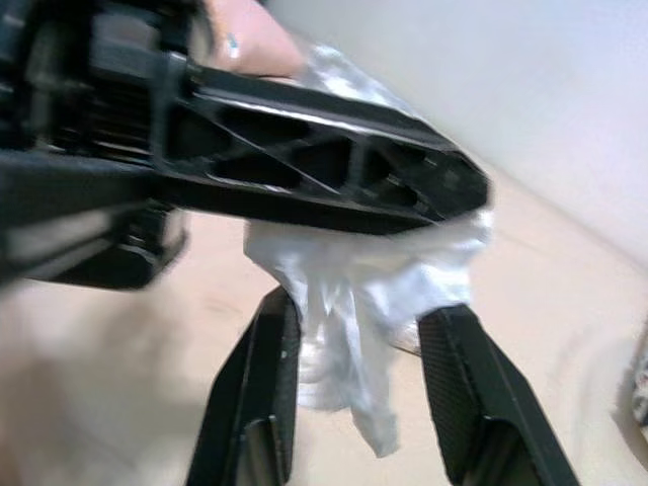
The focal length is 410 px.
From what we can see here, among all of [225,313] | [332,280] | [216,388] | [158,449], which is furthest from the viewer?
[225,313]

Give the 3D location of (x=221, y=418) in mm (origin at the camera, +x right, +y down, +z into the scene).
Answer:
(-17, 28, 66)

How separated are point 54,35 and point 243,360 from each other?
76 mm

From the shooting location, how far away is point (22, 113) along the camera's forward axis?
0.268 ft

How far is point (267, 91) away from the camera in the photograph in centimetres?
8.3

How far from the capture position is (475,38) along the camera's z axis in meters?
0.857

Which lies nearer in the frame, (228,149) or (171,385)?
(228,149)

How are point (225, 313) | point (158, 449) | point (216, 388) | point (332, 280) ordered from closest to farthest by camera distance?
point (216, 388) < point (332, 280) < point (158, 449) < point (225, 313)

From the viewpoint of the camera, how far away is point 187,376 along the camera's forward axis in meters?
0.268

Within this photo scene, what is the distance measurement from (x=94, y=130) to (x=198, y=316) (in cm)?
24.0

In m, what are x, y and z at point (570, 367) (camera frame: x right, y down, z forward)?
(0.246, 0.128, 0.414)

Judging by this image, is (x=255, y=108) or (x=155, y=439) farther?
(x=155, y=439)

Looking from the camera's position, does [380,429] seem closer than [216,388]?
No

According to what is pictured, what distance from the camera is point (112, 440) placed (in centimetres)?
22.6

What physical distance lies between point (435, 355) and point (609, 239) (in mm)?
876

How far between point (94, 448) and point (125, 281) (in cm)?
16.8

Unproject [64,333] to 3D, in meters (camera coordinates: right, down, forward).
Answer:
(-0.170, 0.060, 0.266)

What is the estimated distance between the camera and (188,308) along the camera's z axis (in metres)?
0.311

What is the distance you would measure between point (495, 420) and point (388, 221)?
0.040m

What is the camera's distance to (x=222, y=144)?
0.264 ft

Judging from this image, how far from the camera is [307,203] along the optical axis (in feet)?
0.268

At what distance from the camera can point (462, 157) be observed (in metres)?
0.081
